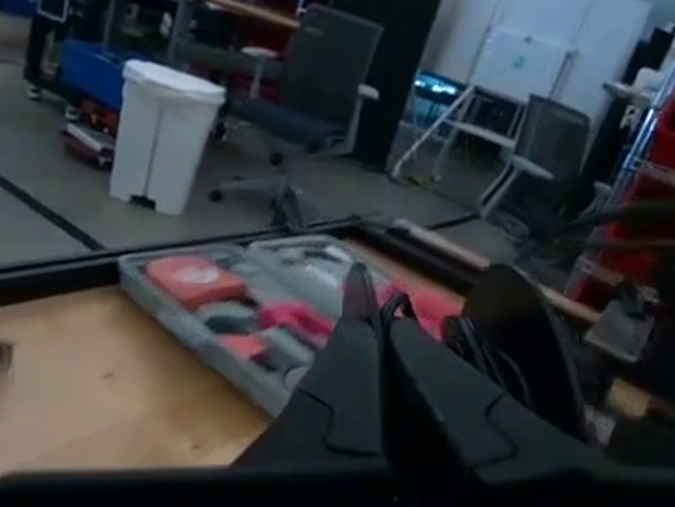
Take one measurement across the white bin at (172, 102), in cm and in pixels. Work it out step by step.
Actual span ~ 38.8 cm
Edges: (119, 125), (203, 153)
Span in pixels = sqrt((203 - 119)**2 + (153 - 125)**2) = 89 px
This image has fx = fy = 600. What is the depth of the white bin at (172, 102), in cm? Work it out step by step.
Depth = focal length * actual span / span in pixels = 600 * 38.8 / 89 = 261.6 cm
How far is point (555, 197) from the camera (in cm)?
313.1
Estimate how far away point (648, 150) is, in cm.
169.8
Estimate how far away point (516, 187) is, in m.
3.285
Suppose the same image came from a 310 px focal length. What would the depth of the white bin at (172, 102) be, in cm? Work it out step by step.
Depth = focal length * actual span / span in pixels = 310 * 38.8 / 89 = 135.1 cm
